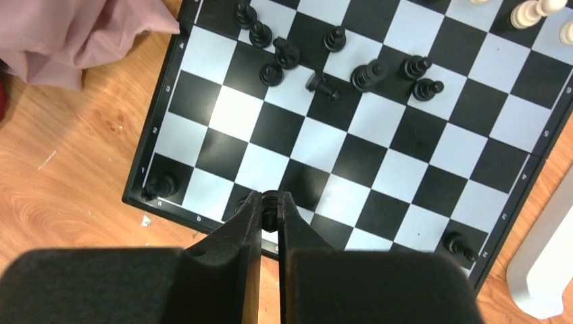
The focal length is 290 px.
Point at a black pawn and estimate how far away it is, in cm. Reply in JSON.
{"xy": [335, 37], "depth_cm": 18.8}
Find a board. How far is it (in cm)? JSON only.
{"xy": [403, 170], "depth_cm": 20.9}
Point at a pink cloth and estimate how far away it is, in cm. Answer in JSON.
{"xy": [88, 40], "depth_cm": 19.7}
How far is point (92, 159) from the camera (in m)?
0.234
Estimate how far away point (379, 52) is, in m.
0.199
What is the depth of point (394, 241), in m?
0.217
